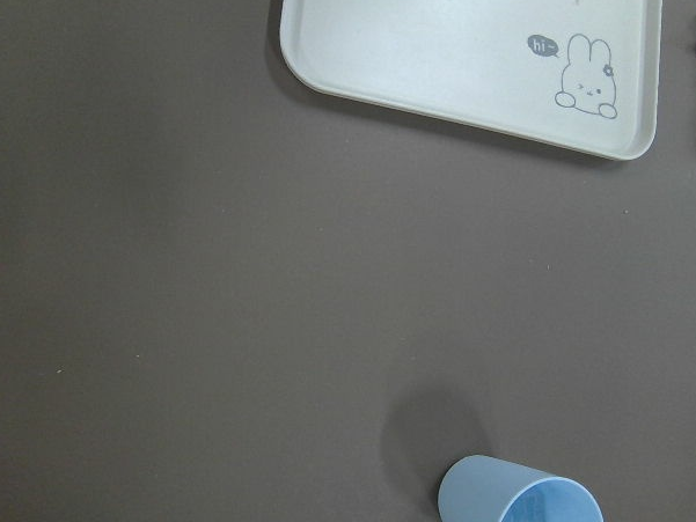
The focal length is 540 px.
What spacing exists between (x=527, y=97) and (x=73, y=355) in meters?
0.36

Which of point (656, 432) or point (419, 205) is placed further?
point (656, 432)

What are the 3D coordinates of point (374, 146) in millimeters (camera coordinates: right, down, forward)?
(18, -78, 368)

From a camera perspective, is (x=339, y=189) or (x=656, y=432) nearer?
(x=339, y=189)

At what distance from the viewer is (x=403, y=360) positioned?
0.36m

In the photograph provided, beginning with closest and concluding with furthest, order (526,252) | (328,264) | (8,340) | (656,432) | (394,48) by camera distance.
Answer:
(8,340), (328,264), (394,48), (526,252), (656,432)

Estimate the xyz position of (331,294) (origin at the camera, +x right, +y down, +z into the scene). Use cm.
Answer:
(-1.1, 2.2, 35.2)

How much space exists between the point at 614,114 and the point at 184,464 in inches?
16.07

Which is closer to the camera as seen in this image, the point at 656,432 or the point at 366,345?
the point at 366,345

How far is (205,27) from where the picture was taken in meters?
0.34

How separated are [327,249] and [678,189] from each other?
1.018ft

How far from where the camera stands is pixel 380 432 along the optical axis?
0.36 meters

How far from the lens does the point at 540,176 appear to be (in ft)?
1.34

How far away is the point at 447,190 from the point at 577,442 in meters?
0.21

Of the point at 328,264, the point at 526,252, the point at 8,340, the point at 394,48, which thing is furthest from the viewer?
the point at 526,252

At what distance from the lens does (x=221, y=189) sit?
1.096ft

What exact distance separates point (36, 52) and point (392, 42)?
0.728ft

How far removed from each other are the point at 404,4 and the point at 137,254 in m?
0.25

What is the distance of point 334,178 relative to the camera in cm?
35.8

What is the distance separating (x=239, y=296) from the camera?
333 mm

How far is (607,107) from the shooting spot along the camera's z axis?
0.43 m

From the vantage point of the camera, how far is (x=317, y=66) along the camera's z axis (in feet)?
1.17

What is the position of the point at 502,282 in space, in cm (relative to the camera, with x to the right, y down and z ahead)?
(11.2, 1.6, 39.3)
